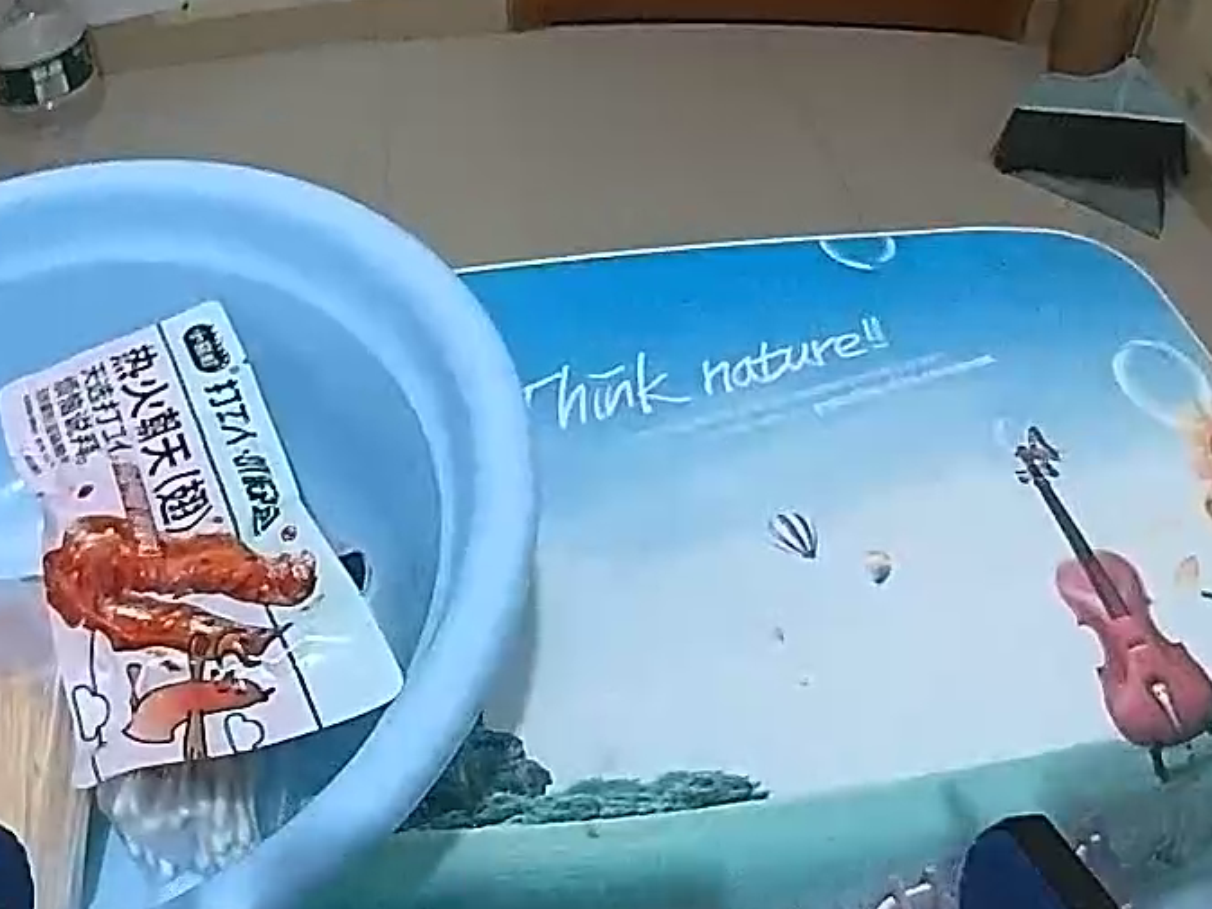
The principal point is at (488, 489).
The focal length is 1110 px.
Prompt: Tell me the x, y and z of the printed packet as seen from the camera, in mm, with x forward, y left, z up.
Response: [240, 63, -26]

